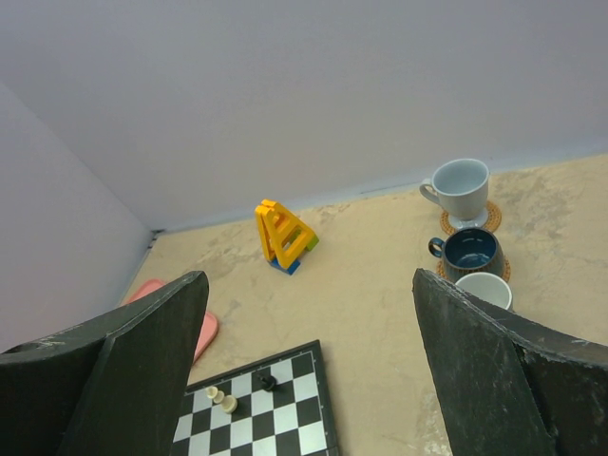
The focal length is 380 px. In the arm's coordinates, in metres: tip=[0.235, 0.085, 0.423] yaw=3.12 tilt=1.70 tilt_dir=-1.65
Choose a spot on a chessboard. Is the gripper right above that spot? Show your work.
Chessboard: pixel (286, 420)
Spot straight below the gripper: below the image
Gap right in the image ≈ -0.207 m
Gap up in the image ≈ 0.111 m
Image right, in the arm's axes = (cos(yaw), sin(yaw)) = (cos(3.12), sin(3.12)) = (-1.000, 0.022)
Image up, in the arm's axes = (-sin(yaw), cos(yaw)) = (-0.022, -1.000)
Move = gap right · image right + gap up · image up = -0.207 · (-1.000, 0.022) + 0.111 · (-0.022, -1.000) = (0.205, -0.116) m
Target = tip + move = (0.235, 0.085) + (0.205, -0.116) = (0.440, -0.031) m
Length of the move = √(0.205² + (-0.116)²) = 0.236 m
Lined up (within 0.02 m)? 0.236 ≥ 0.02, so no
